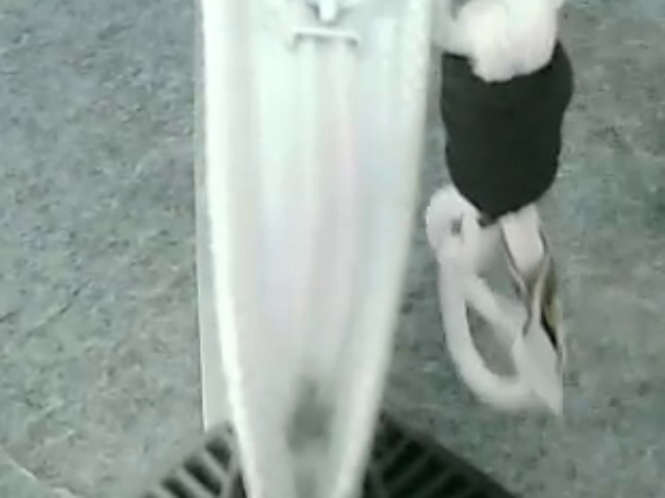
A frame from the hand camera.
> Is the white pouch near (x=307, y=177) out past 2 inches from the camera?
Yes.
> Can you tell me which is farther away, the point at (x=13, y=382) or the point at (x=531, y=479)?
The point at (x=13, y=382).
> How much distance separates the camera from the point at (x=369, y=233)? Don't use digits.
Four inches.
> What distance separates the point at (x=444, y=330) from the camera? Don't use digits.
Eleven inches.
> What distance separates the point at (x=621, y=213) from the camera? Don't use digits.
Twelve inches.
